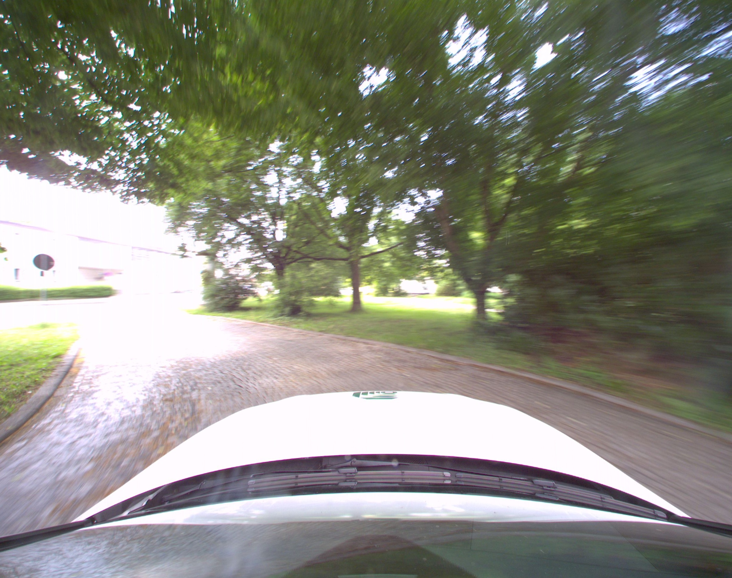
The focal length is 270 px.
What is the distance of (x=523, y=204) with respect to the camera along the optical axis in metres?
4.88

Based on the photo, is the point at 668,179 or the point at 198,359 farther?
the point at 198,359

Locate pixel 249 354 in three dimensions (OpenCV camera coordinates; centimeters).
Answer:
(-284, 154, 640)

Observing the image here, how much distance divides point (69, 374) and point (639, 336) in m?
9.48

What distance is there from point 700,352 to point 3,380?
33.7 ft

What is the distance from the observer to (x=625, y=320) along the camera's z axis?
13.1ft

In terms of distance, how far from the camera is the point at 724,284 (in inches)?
134

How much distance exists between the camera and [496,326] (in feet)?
21.4

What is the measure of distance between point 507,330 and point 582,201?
3.40 m

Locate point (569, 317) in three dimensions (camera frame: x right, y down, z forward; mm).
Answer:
(3302, 500, 4566)

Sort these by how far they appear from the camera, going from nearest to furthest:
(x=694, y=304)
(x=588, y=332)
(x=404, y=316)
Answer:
(x=694, y=304)
(x=588, y=332)
(x=404, y=316)

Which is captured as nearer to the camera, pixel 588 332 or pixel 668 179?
pixel 668 179

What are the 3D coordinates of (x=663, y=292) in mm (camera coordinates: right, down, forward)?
(3940, 71, 3696)

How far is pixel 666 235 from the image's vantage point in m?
4.23

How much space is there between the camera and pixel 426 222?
7.87 meters

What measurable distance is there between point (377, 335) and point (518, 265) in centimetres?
411

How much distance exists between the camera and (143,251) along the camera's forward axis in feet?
146

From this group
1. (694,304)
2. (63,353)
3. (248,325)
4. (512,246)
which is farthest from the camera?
(248,325)

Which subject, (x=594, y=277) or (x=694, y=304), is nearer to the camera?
(x=694, y=304)

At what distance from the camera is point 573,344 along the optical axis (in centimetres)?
496

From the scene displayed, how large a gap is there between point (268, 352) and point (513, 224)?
6.16 m

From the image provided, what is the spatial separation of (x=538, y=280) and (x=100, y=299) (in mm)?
42746

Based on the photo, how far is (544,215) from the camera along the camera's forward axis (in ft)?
15.4
